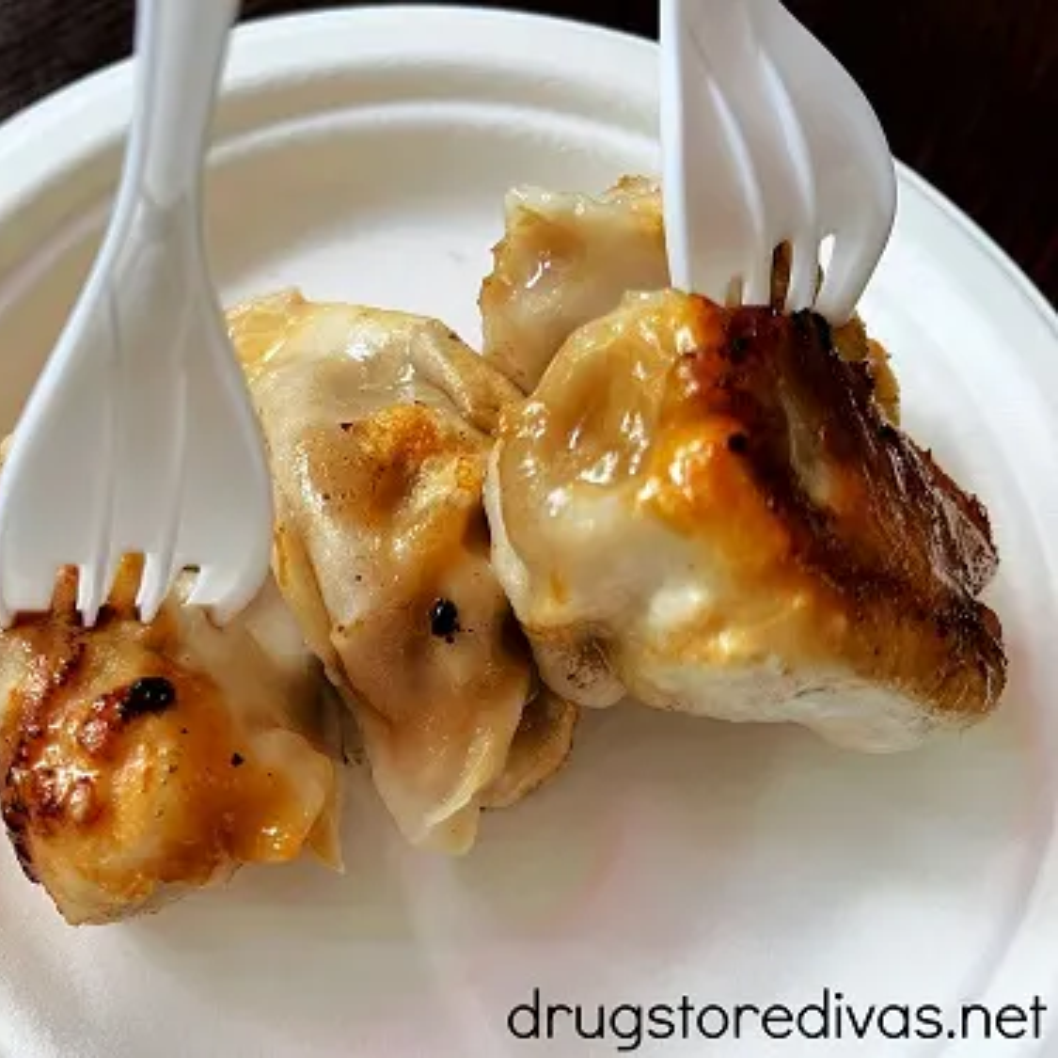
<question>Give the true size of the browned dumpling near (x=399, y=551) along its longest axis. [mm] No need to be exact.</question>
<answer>70 millimetres end to end.</answer>
